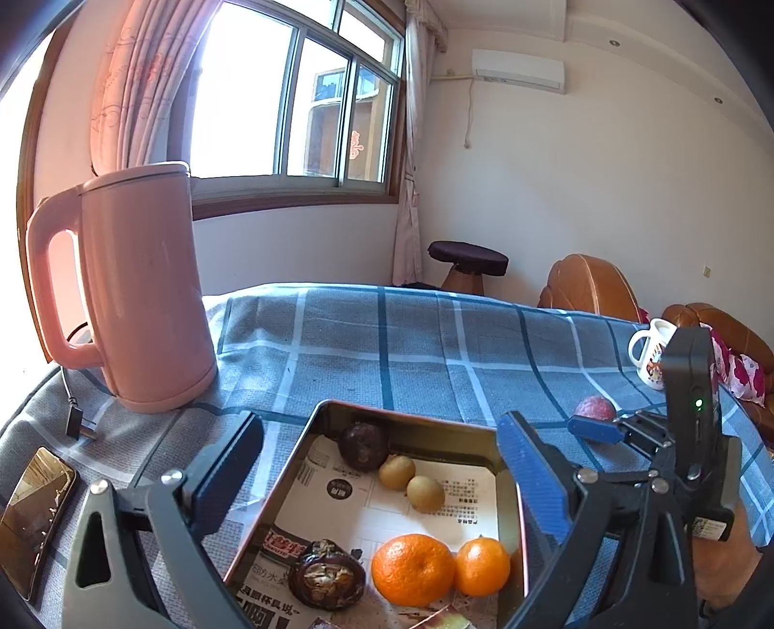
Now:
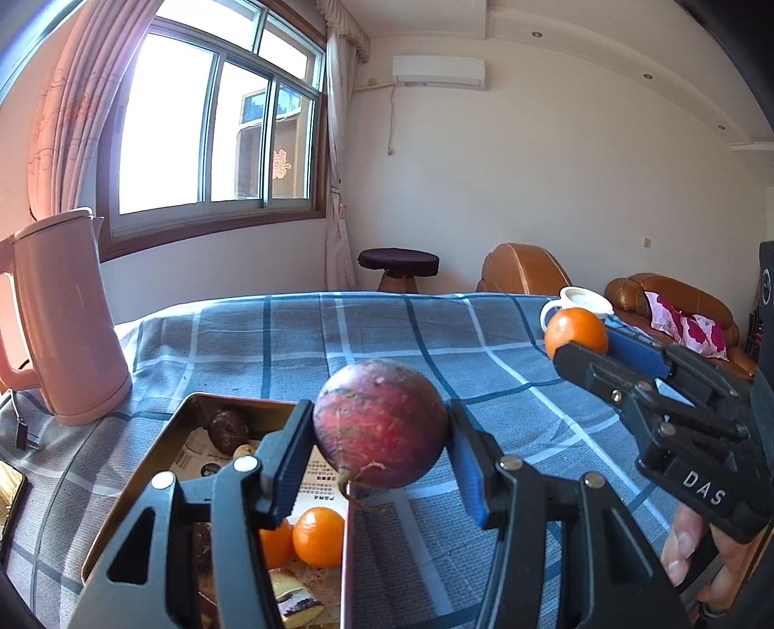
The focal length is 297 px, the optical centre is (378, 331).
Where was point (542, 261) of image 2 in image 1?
[611, 277]
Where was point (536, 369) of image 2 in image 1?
[624, 396]
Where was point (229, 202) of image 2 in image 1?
[304, 177]
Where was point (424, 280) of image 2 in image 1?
[491, 279]
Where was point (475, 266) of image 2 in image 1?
[541, 272]
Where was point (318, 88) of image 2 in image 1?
[397, 73]
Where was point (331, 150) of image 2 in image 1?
[408, 136]
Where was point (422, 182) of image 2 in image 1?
[497, 179]
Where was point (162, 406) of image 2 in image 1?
[265, 402]
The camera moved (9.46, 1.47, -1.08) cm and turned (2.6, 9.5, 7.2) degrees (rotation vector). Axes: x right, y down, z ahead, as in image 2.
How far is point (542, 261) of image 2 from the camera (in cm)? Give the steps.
Same point in image 1: (611, 277)
Lens distortion: too large to triangulate
Estimated depth ≈ 132.2 cm
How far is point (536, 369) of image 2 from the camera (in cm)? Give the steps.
Same point in image 1: (624, 396)
Lens distortion: too large to triangulate
Estimated depth ≈ 38.8 cm
